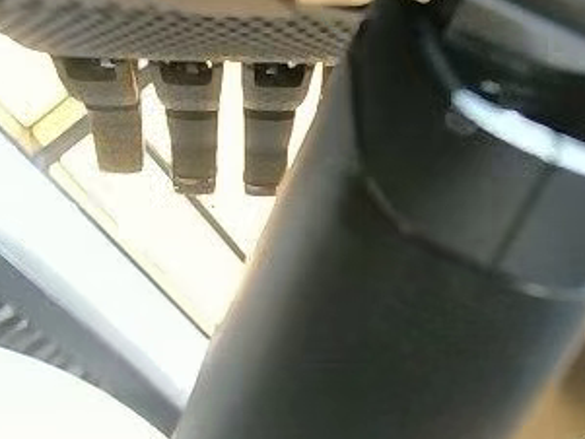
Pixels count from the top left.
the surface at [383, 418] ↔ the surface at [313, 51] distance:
48 mm.
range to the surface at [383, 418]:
59 mm.
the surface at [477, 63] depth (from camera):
53 mm.
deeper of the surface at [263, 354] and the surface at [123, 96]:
The surface at [123, 96].
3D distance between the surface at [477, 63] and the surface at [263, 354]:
35 mm.
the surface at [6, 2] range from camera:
62 mm.
